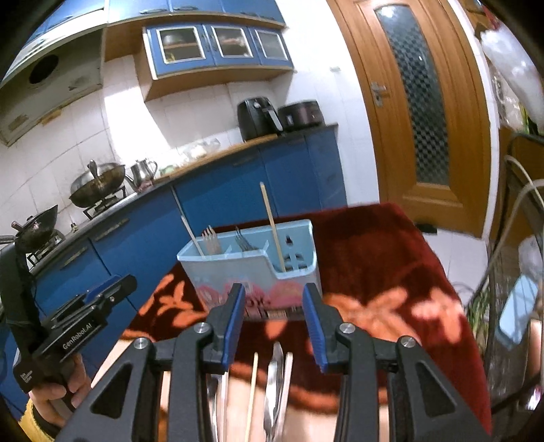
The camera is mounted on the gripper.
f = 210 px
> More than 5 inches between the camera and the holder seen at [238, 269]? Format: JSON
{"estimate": true}
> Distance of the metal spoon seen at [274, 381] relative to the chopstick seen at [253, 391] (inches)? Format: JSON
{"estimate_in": 1.1}
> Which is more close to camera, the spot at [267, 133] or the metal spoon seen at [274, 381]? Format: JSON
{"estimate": "metal spoon seen at [274, 381]"}
